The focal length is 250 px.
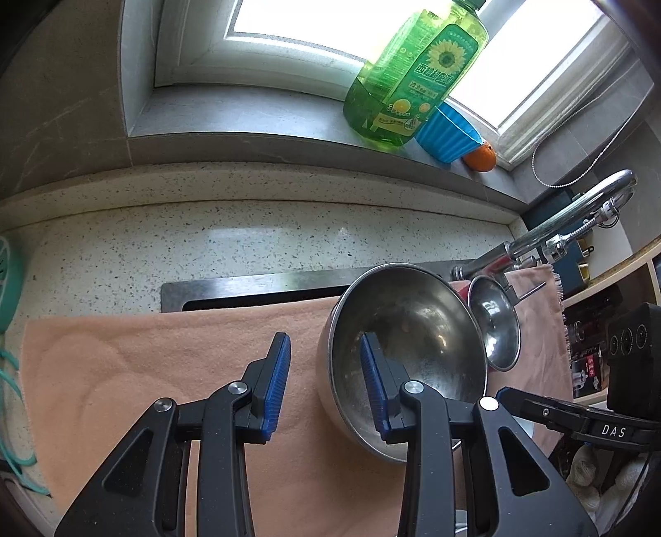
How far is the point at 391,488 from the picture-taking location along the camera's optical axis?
167 mm

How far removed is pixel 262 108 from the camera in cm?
22.9

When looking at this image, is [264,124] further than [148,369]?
Yes

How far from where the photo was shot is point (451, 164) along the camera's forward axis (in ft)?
1.148

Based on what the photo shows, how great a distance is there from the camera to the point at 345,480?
0.523ft

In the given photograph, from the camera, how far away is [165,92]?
0.627 feet

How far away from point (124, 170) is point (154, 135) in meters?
0.052

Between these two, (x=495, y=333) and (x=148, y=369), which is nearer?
(x=148, y=369)

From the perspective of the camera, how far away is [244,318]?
190 millimetres

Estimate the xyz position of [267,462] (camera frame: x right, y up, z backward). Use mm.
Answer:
(-44, -140, -148)

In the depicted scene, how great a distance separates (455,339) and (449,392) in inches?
1.83

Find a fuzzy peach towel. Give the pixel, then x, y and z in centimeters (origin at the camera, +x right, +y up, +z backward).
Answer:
(145, 364), at (-13.3, -6.6, -14.4)

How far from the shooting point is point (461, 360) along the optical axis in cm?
18.8

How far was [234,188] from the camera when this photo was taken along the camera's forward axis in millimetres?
251

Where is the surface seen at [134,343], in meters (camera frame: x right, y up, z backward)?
(-0.144, -0.052, -0.146)

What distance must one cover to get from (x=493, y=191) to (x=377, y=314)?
0.415 metres

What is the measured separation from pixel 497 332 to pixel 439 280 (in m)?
0.155

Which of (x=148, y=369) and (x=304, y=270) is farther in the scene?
(x=304, y=270)
